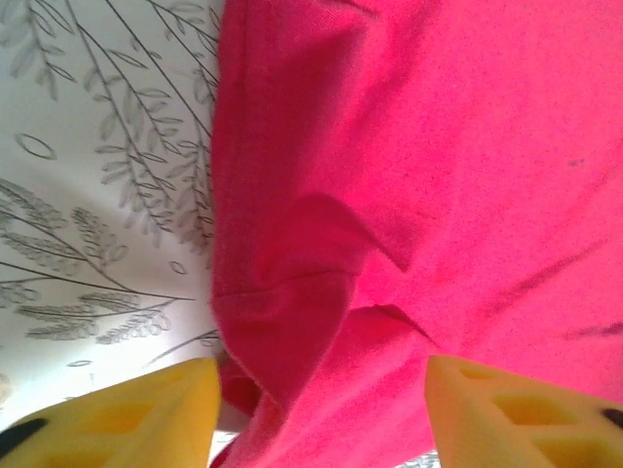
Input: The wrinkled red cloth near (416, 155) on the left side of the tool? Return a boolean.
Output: False
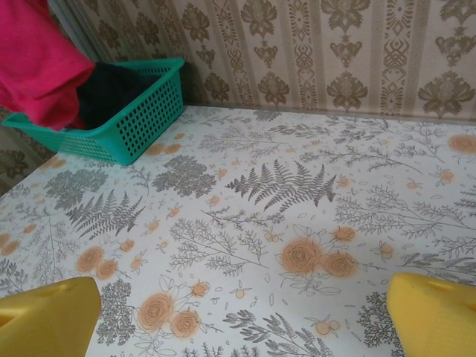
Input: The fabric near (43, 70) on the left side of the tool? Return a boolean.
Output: True
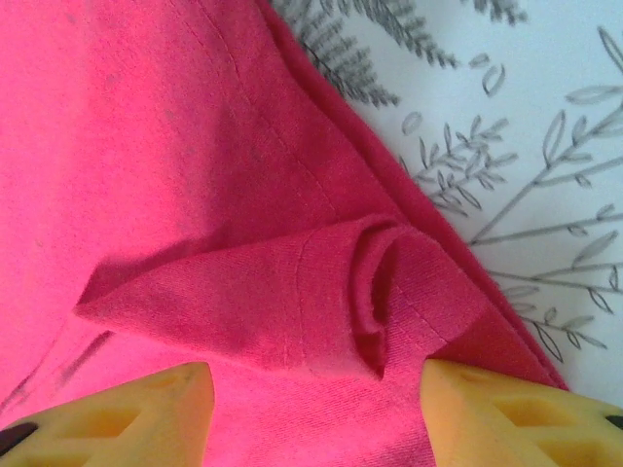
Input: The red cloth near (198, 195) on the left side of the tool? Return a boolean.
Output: True
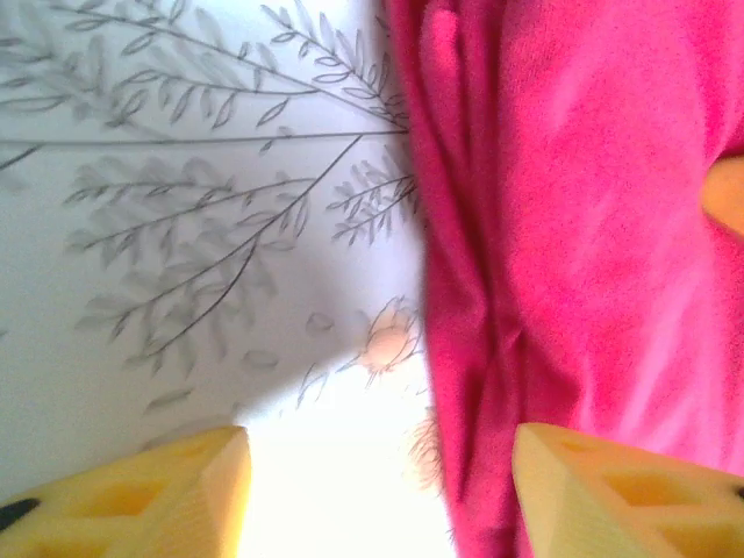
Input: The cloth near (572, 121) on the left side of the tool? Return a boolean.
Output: False
